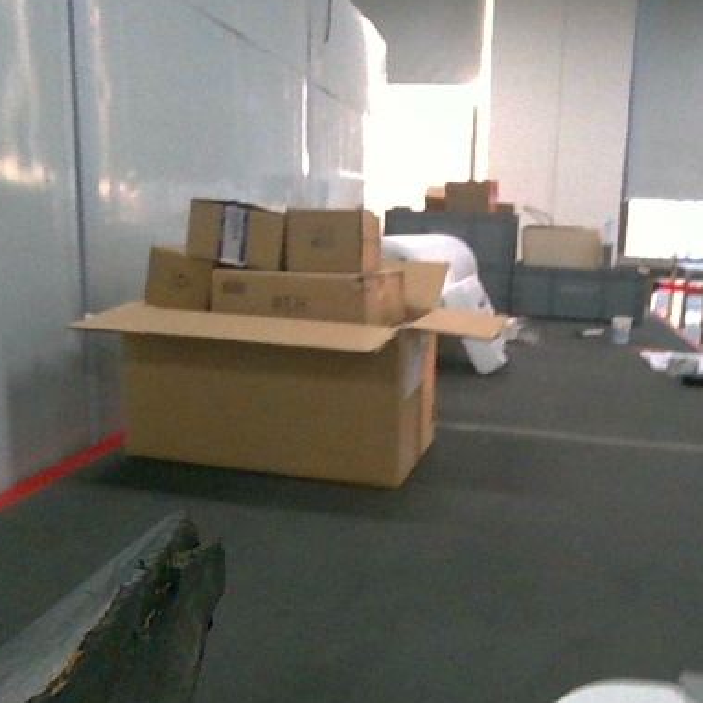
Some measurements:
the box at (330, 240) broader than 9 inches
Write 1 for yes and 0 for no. 0
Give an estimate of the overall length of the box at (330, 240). 6 inches
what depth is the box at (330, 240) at 45 inches
